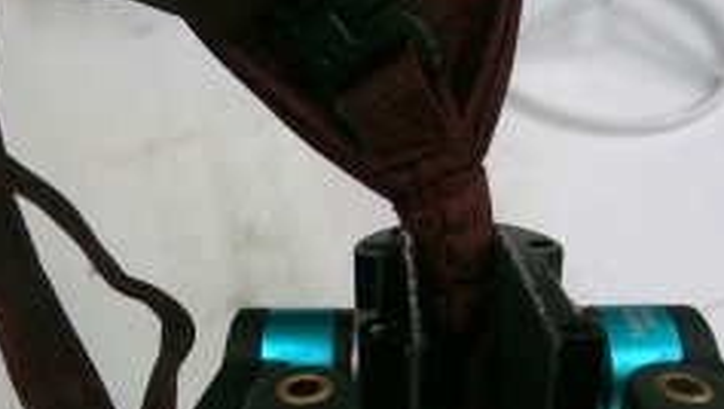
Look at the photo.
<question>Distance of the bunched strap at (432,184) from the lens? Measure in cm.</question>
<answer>About 10.1 cm</answer>
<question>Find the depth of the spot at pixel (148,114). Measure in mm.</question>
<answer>About 318 mm</answer>
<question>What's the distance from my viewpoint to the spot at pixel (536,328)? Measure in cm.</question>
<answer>About 8.2 cm</answer>
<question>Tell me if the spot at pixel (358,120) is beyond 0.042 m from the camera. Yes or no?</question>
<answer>Yes</answer>
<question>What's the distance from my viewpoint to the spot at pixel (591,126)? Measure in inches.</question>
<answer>About 11.9 in</answer>
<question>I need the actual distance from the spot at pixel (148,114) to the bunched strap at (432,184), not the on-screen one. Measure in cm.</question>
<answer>About 24.6 cm</answer>
